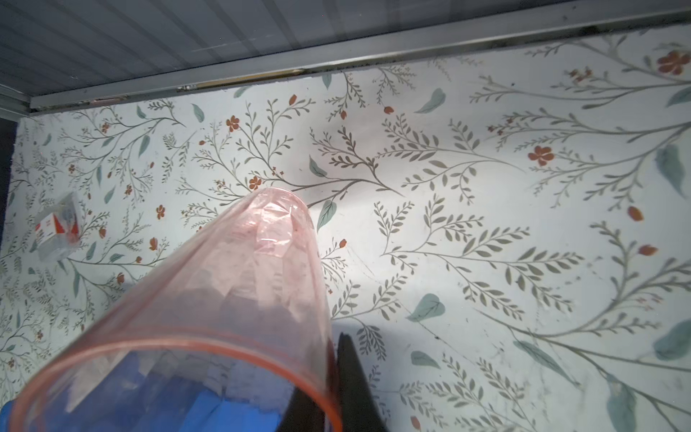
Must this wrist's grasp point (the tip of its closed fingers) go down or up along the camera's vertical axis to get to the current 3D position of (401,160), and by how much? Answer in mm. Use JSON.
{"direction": "up", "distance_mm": 92}

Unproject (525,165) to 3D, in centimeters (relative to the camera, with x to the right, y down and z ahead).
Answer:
(14.9, -3.2, 18.8)

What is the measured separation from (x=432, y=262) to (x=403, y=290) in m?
0.034

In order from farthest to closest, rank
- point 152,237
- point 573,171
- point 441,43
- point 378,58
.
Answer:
1. point 152,237
2. point 378,58
3. point 441,43
4. point 573,171

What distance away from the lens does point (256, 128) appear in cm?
27.3

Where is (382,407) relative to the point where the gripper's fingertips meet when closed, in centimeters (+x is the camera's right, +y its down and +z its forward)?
(4.4, 10.8, 11.4)

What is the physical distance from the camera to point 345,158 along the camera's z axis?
0.775ft

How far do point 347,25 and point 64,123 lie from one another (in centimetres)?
48.3

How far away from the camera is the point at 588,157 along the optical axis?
175 mm

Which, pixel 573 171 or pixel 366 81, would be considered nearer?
pixel 573 171

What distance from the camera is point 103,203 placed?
0.352m

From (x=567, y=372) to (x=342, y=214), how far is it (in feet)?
0.649

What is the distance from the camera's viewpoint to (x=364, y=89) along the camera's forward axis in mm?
235

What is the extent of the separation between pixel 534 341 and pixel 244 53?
0.399 metres

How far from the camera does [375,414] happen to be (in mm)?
59

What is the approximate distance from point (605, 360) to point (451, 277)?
0.104 m

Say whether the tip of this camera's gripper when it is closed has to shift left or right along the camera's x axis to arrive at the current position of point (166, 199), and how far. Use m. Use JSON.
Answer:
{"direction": "left", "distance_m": 0.212}

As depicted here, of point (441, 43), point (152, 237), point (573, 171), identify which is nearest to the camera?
point (573, 171)

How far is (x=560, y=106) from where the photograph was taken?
183mm

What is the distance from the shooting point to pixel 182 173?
305 millimetres

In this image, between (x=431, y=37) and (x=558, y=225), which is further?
(x=431, y=37)

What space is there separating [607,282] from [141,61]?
0.547 meters

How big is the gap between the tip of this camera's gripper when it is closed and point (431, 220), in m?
0.148

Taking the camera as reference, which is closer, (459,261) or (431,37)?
(459,261)

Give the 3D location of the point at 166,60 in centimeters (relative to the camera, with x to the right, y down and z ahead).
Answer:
(-22.9, -19.3, 33.3)

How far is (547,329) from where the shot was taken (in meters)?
0.176

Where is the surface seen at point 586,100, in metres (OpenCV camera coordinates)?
(0.187, -0.075, 0.178)
